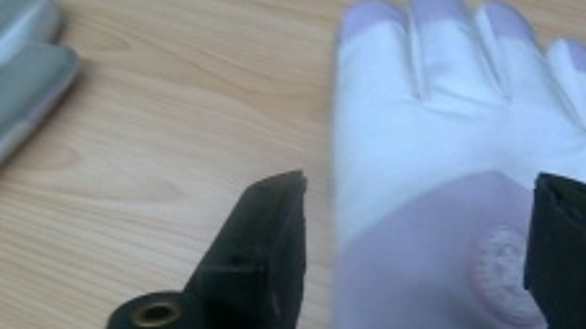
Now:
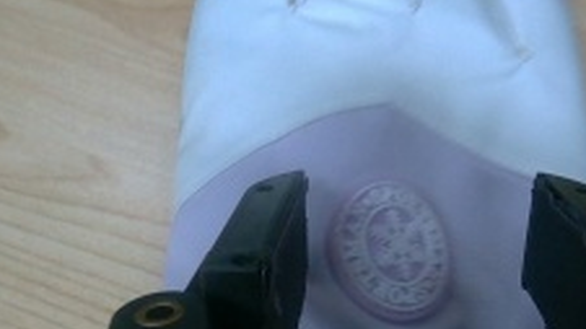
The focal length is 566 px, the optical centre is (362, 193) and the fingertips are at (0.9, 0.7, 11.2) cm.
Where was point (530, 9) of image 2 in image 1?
out of view
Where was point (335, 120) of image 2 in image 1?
[460, 184]
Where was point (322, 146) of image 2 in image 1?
[453, 202]
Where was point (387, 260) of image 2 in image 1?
[509, 281]
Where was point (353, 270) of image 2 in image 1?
[487, 288]
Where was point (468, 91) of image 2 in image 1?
[552, 162]
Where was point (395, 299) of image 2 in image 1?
[516, 309]
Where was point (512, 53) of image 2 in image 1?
[581, 132]
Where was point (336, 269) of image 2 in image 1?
[475, 288]
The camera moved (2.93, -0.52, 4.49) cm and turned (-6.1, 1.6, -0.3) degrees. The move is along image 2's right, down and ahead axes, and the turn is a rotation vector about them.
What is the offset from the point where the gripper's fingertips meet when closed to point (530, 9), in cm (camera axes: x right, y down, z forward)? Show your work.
Match in image 1: out of view, so can't triangulate
Depth ≈ 16.0 cm
Right of the camera = (x - centre x) * depth / focal length = (530 - 362) * 16.0 / 566 = 4.7 cm
Down from the camera = (y - centre y) * depth / focal length = (9 - 193) * 16.0 / 566 = -5.2 cm
Offset = (right, down, depth) - fingertips = (4.7, -5.2, 16.0) - (0.9, 0.7, 11.2) = (3.8, -5.9, 4.8) cm
Between the fingers? no
